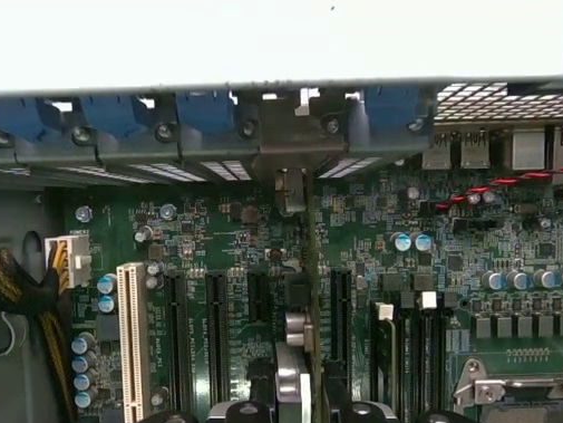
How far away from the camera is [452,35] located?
0.219 feet

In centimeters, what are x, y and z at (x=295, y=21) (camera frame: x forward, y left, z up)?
(6.6, -0.2, 2.8)

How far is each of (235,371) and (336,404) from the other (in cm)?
11.5

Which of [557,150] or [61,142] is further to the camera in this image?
[557,150]

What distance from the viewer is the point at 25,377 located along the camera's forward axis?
0.185 metres

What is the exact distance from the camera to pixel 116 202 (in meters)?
0.214

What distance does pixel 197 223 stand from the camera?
21.5cm

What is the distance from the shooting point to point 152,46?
0.216ft

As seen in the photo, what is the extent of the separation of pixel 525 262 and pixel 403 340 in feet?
0.239

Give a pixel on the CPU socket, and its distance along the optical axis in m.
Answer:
(526, 392), 0.217 m

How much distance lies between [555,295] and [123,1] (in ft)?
0.767

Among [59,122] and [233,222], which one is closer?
[59,122]

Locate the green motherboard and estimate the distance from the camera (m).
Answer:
(232, 243), 0.216 m

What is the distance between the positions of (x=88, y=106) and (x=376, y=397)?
0.190 m

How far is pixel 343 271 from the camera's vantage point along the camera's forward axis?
0.684 feet

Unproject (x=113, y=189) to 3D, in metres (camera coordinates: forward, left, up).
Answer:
(0.214, 0.082, 0.011)

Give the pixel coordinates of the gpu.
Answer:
[297,392]

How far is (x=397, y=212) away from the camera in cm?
21.7

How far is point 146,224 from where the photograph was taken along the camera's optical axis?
0.703 ft
